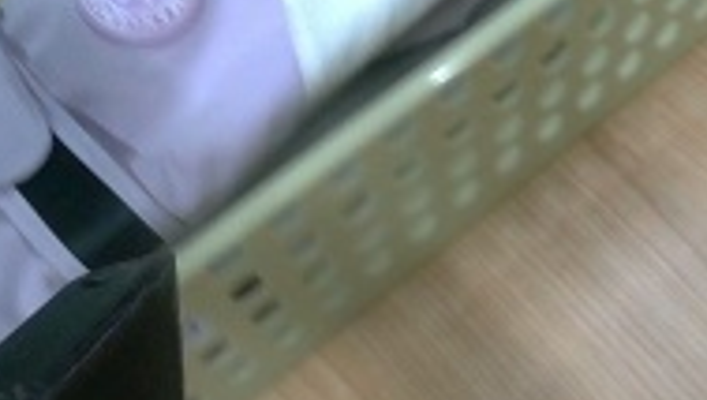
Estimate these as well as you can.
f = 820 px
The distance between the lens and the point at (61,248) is 0.181 metres.
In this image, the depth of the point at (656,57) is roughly 0.233 metres.
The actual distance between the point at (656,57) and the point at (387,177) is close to 0.103 metres.
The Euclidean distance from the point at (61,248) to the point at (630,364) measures 0.141 metres.
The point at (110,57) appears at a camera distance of 0.201 metres.
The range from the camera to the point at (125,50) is 0.201 metres.
